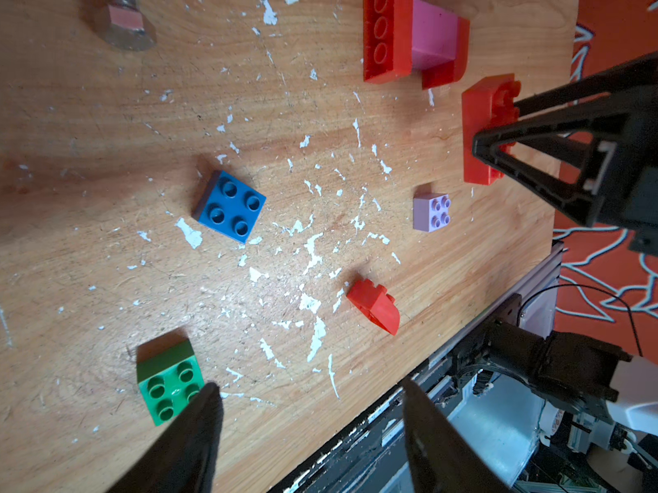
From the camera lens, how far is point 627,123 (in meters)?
0.143

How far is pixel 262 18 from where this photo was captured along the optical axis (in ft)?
0.553

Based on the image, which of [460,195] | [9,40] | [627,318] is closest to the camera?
[9,40]

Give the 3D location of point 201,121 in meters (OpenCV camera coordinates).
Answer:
(-0.077, -0.070, 0.158)

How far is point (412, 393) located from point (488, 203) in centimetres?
37.1

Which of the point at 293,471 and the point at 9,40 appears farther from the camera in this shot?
the point at 293,471

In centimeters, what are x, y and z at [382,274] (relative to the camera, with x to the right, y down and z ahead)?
(5.3, 2.6, 28.7)

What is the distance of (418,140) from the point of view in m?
0.282

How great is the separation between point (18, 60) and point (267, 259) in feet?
0.514

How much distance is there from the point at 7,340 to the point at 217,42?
0.184 m

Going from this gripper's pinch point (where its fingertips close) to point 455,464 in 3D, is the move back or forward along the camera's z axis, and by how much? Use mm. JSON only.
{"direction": "back", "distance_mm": 30}

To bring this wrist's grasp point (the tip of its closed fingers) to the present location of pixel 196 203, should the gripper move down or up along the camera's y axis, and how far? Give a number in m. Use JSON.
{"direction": "up", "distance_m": 0.073}

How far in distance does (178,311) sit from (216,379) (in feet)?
0.192

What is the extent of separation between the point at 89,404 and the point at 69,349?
34 mm

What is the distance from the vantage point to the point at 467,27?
245 millimetres

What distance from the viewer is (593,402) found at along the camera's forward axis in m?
0.367

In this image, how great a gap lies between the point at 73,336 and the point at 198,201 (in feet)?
0.311

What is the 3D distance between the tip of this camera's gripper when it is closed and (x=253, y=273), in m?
0.116

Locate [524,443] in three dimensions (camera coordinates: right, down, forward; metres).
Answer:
(0.484, 0.461, 0.747)

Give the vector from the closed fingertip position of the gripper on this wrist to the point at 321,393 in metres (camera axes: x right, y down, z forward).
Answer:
(0.000, 0.082, 0.169)

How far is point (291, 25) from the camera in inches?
7.13

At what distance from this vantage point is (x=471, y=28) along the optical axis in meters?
0.302

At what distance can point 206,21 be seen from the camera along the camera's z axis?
0.491 feet

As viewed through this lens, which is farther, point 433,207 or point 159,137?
point 433,207

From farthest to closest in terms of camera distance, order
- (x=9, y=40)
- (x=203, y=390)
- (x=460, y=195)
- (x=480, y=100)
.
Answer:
(x=460, y=195) > (x=480, y=100) > (x=9, y=40) > (x=203, y=390)

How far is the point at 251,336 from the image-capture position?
207mm

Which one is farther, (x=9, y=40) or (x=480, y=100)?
(x=480, y=100)
